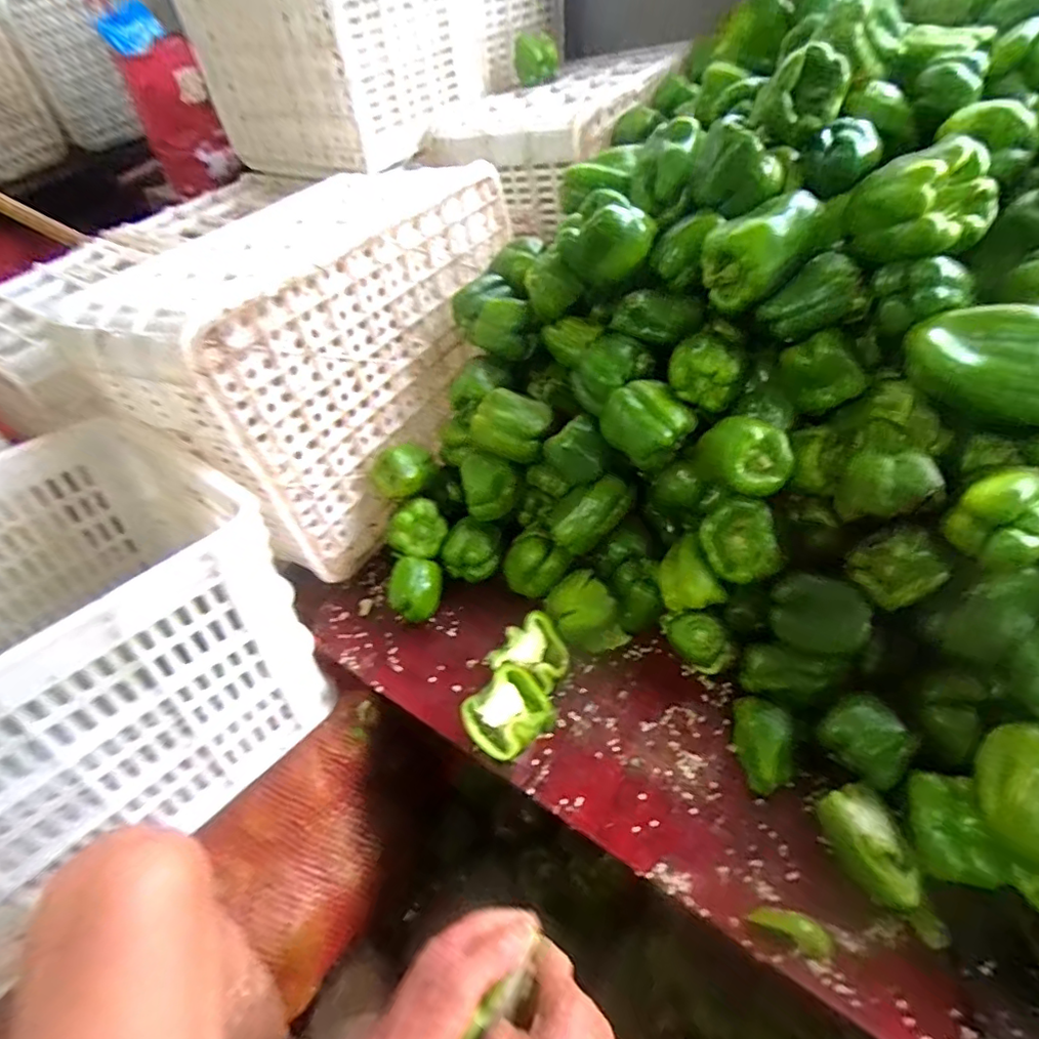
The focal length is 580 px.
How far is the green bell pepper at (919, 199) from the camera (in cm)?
47.9
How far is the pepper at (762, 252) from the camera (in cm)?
54.2
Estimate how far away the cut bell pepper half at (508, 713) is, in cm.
56.4
